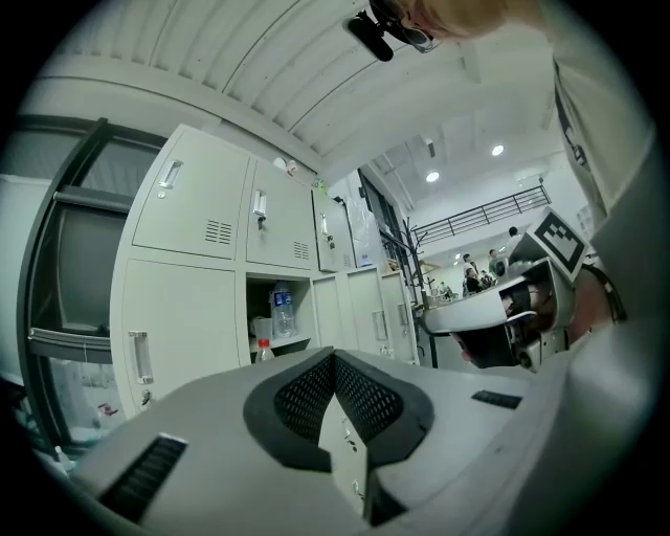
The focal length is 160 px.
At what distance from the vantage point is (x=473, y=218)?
4081mm

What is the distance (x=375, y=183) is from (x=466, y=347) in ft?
16.205

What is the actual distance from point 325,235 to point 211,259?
449 mm

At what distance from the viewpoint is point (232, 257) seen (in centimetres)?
37.7

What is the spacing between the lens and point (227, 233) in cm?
37.7

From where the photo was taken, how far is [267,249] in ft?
1.535

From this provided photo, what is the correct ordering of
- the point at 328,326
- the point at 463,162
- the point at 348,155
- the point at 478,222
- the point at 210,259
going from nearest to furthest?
the point at 210,259 < the point at 328,326 < the point at 348,155 < the point at 463,162 < the point at 478,222

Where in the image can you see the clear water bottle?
(281, 309)

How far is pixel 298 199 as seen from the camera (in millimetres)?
635

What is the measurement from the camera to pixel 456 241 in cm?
450.3

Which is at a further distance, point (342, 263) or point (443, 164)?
point (443, 164)

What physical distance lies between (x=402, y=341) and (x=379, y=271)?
40.7cm

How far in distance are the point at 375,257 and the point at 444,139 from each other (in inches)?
175.91

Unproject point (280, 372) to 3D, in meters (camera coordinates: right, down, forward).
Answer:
(-0.029, 0.054, 0.070)

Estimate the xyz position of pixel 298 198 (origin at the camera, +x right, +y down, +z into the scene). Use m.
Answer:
(-0.158, -0.302, 0.637)

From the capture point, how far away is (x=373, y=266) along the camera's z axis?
50.9cm

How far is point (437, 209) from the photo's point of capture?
469.9cm

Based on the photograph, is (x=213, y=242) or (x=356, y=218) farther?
(x=356, y=218)
